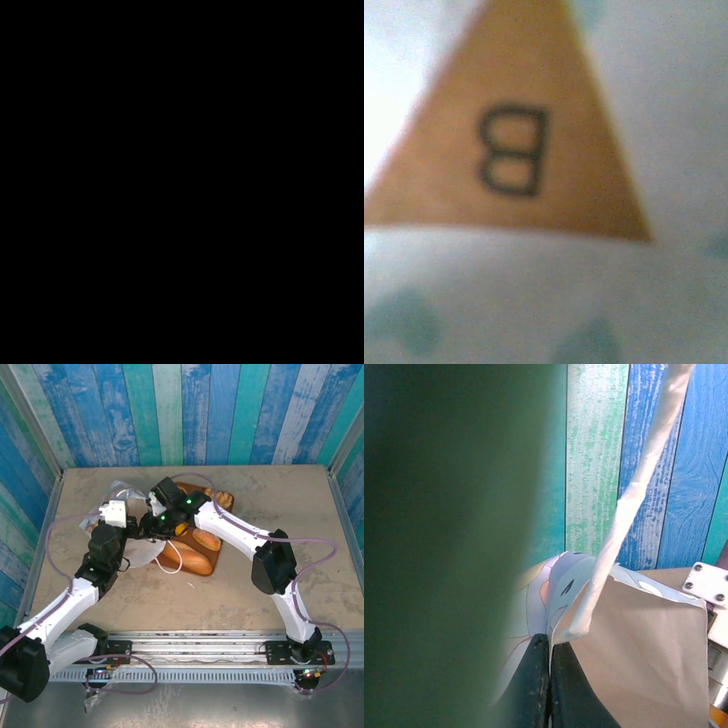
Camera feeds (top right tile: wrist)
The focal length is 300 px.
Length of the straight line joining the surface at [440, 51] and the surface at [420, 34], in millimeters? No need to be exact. They're about 4 millimeters apart.
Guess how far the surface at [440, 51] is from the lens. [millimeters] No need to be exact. Estimated at 45 millimeters.
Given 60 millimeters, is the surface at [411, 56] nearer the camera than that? yes
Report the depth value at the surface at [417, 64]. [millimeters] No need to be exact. The camera is 44 millimeters from the surface at [417, 64].
